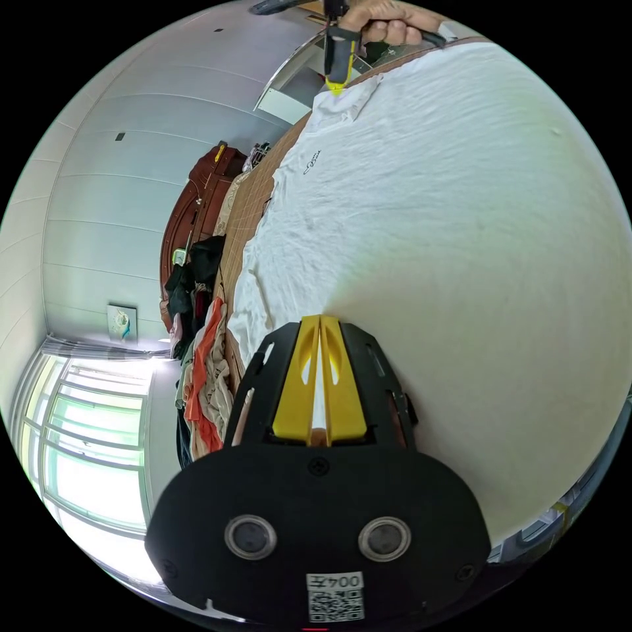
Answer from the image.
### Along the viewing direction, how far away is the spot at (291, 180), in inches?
It's 11.7 inches away.

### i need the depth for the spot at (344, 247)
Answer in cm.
Its depth is about 15.7 centimeters.

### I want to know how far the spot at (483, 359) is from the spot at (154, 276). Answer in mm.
Somewhere around 2562 millimeters.

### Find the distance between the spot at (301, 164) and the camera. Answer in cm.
27.7 centimeters or so.

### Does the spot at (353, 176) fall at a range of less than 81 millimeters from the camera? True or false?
False.

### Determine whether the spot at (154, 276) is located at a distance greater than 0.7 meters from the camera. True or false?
True.

